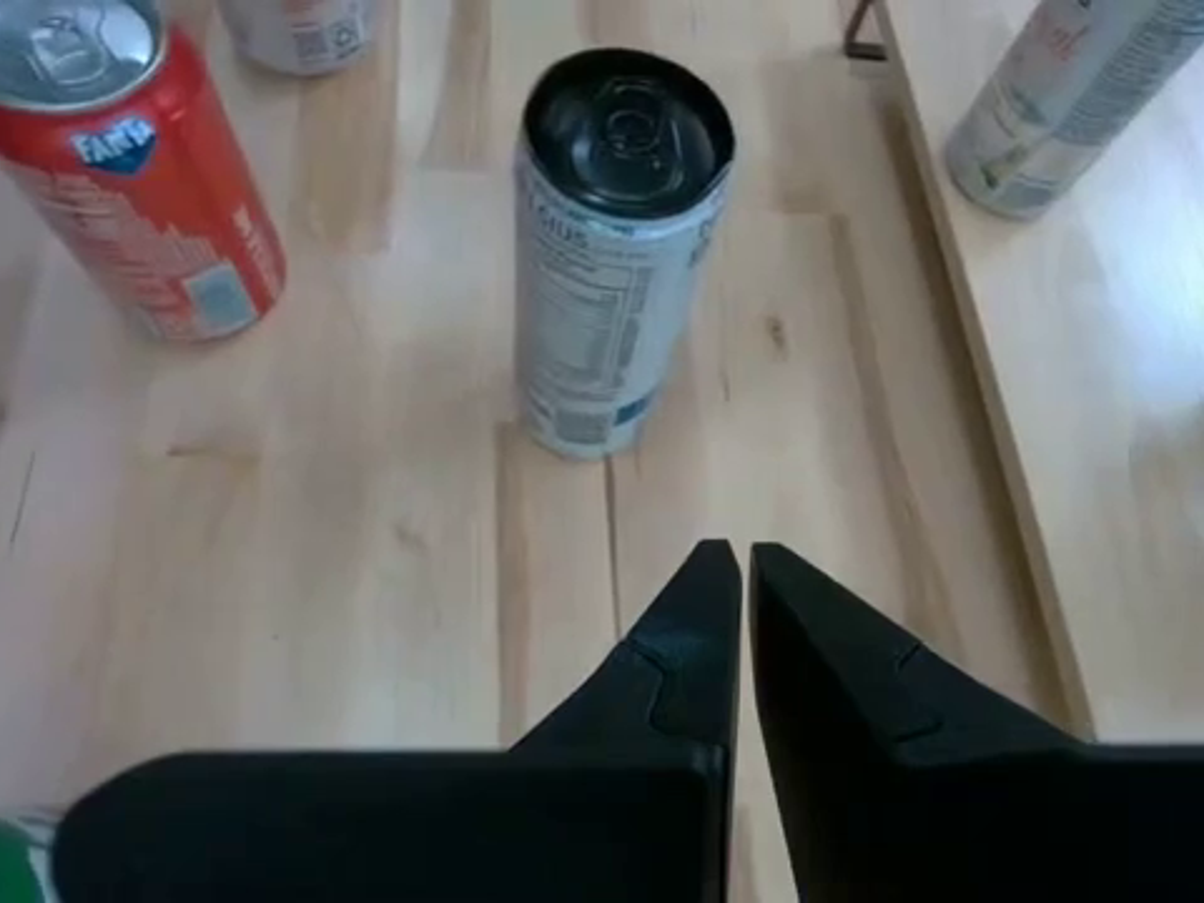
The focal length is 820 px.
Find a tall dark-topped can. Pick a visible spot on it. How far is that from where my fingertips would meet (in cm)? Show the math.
Where the fingertips would meet: at (762, 585), depth: about 10.9 cm
Tall dark-topped can: at (628, 146), depth: about 20.4 cm
Forward = object depth - fingertip depth = 20.4 - 10.9 = 9.5 cm
Right of the fingertips: about -2.4 cm
Down from the fingertips: about -9.4 cm
Total distance = sqrt(forward^2 + right^2 + down^2) = sqrt(9.5^2 + (-2.4)^2 + (-9.4)^2) = 13.6 cm
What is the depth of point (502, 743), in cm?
28.8
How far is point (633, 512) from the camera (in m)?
0.331
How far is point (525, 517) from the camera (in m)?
0.321
